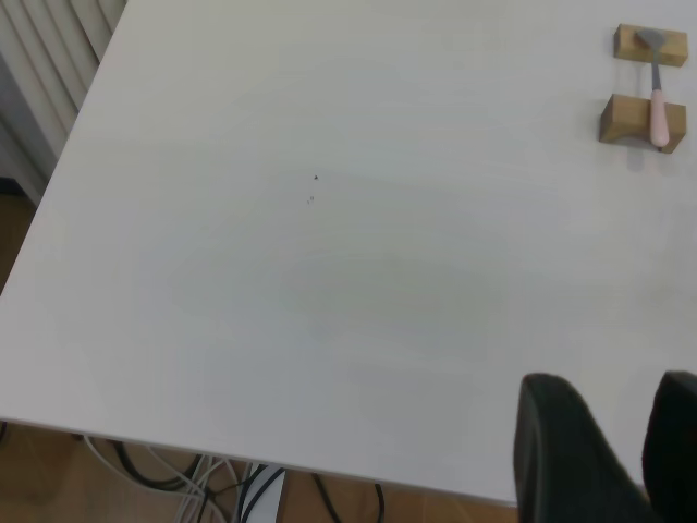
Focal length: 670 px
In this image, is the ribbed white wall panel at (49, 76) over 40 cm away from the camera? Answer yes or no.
yes
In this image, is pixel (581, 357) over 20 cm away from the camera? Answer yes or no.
yes
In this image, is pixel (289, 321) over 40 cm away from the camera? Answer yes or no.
yes
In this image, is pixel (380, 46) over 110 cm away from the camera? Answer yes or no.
no
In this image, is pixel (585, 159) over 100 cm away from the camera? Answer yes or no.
no
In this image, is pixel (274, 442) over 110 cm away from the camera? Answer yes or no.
no
